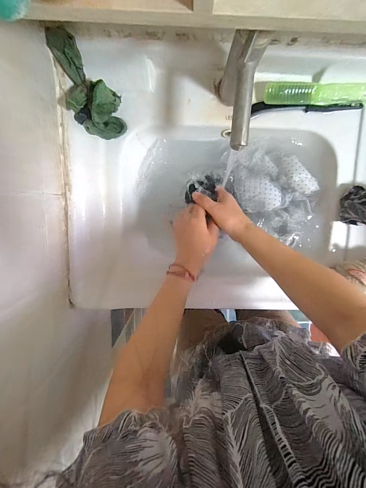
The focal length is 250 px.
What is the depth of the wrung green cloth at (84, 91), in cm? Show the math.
Edges: (44, 28), (125, 133)
Actual size ~ 22.2 cm
Apparent size = sqrt((125 - 44)**2 + (133 - 28)**2) = 133 px
Depth = focal length * actual size / apparent size = 250 * 22.2 / 133 = 41.7 cm
